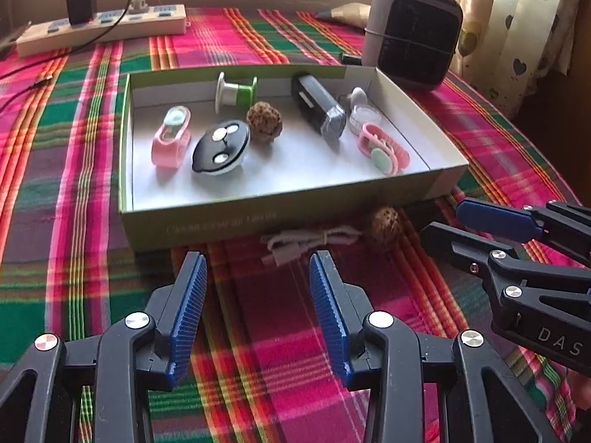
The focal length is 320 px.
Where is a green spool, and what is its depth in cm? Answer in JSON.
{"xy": [243, 92], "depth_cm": 24.1}
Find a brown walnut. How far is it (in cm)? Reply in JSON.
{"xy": [264, 121], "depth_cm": 21.9}
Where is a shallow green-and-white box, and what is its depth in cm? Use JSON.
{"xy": [206, 228], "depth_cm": 16.0}
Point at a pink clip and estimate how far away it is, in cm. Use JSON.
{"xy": [170, 138], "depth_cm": 20.4}
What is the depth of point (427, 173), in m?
0.188
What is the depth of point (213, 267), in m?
0.164
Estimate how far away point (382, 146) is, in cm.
22.9
